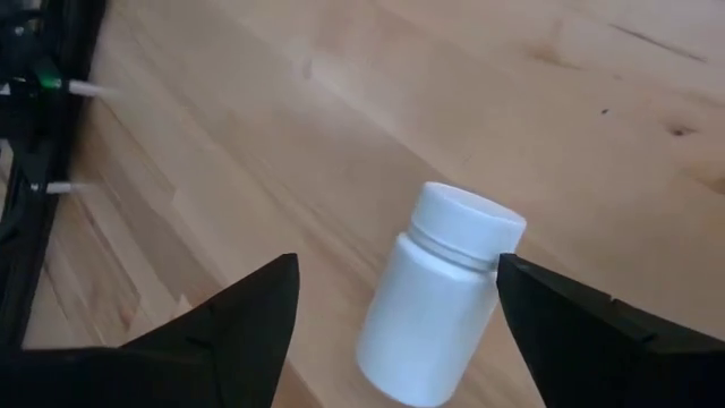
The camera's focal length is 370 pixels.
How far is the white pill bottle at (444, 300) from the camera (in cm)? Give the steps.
Physical size ~ 3.9 cm
Edges: (382, 276), (490, 318)
Apparent size = sqrt((490 - 382)**2 + (318 - 276)**2) = 116 px
Distance from the camera = focal length * physical size / apparent size = 370 * 3.9 / 116 = 12.4 cm
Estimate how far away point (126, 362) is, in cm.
4.0
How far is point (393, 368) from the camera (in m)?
0.123
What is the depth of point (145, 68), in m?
0.279
